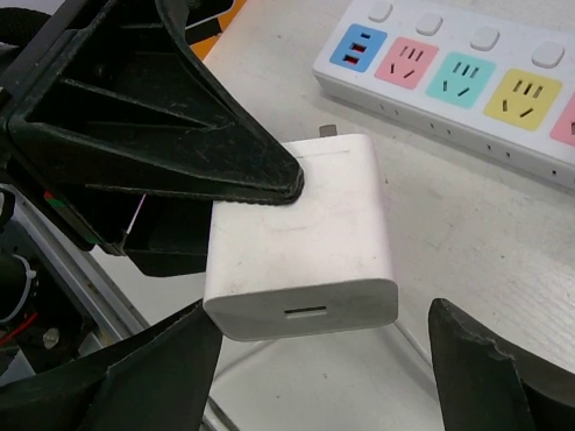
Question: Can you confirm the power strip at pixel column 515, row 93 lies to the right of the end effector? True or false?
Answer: True

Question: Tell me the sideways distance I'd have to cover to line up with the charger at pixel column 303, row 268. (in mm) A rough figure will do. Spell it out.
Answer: Left by five millimetres

